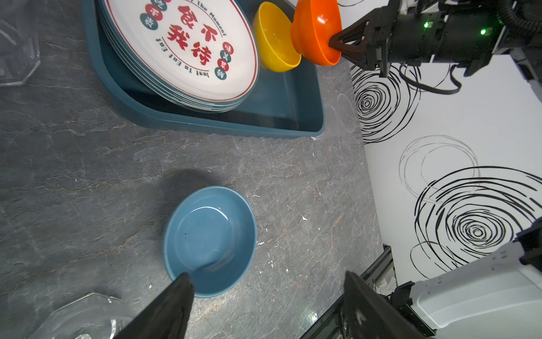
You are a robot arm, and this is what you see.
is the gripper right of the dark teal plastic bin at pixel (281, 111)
Nope
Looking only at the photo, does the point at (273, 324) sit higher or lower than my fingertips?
Lower
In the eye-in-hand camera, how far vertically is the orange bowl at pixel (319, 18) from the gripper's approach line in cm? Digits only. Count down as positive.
-16.4
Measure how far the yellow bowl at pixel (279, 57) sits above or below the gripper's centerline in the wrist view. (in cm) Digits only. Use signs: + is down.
-11.0
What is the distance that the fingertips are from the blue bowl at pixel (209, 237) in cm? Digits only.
18.8
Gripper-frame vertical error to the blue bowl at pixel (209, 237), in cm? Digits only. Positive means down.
10.3
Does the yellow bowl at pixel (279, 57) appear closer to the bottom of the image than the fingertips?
Nope
